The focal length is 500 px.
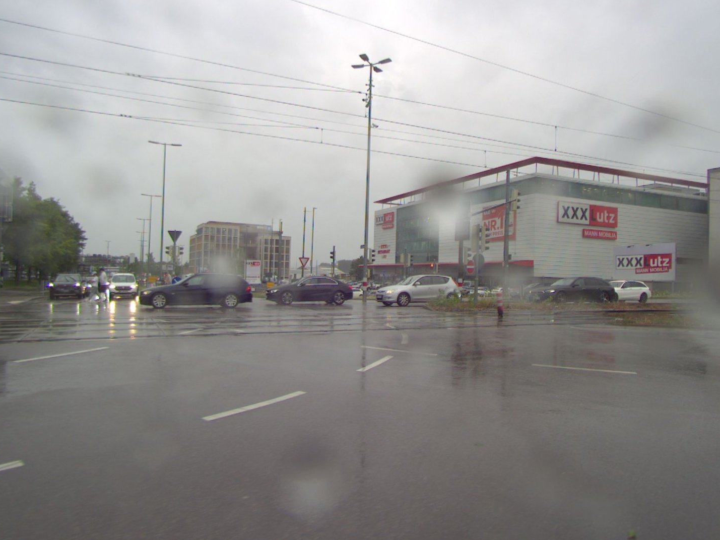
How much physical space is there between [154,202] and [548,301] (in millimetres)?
20683

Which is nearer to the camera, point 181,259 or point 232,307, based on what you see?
point 232,307

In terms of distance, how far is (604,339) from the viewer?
1102 cm

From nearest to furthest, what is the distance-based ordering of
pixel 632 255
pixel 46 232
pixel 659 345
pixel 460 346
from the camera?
1. pixel 659 345
2. pixel 460 346
3. pixel 632 255
4. pixel 46 232

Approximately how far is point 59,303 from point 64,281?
1359mm

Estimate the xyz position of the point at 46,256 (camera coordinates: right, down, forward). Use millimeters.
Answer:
(-49667, -2067, 76318)

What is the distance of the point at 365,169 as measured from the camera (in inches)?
1198

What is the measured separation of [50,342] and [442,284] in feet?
60.2

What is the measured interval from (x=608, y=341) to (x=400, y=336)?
449 centimetres

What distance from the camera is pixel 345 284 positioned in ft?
85.1

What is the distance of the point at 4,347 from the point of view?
7977mm

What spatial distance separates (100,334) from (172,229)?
21.2 m

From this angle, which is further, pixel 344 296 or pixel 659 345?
pixel 344 296

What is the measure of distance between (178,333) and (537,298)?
1880 cm

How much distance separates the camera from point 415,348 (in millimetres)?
9141

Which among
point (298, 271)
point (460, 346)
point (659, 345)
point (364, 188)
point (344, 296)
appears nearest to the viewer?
point (659, 345)

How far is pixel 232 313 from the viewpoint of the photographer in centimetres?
2006

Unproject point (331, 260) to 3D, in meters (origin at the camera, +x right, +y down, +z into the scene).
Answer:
(-1.94, -0.59, 32.99)

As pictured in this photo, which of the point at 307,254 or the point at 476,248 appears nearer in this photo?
the point at 476,248

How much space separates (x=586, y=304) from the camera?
2416cm

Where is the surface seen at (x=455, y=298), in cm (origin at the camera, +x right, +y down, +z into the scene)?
(421, 120, 2232)

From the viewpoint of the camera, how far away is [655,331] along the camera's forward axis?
15.4m

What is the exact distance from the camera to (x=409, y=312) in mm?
23481
